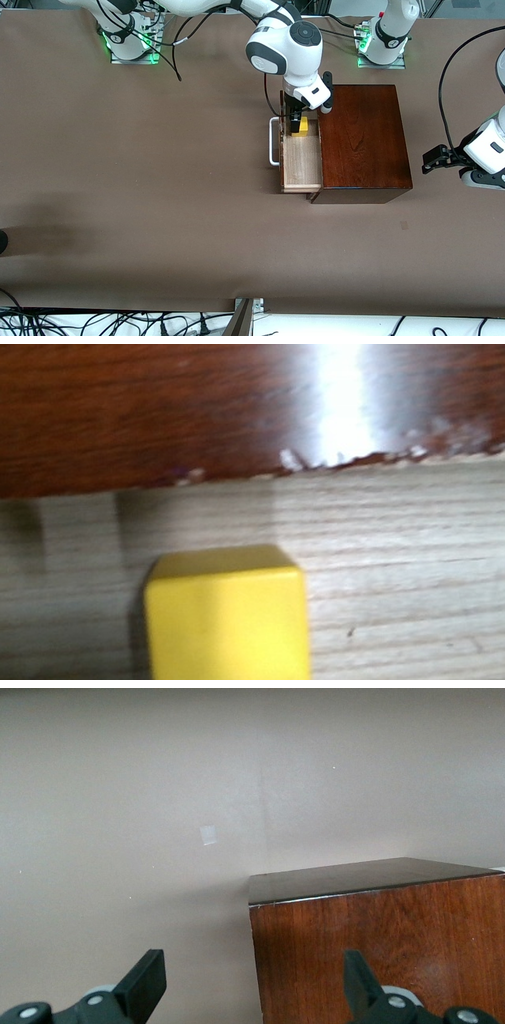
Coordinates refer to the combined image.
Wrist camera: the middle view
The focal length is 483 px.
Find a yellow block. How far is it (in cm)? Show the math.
Pixel: (228, 634)
Edge pixels: (147, 645), (309, 628)
Apparent size = √((309 − 147)² + (645 − 628)²) = 163 px
True size ≈ 5.1 cm
Depth = focal length × true size / apparent size = 483 × 5.1 / 163 = 15.1 cm
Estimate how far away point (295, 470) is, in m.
0.11
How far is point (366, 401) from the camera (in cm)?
10.6
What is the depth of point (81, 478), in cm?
10.3
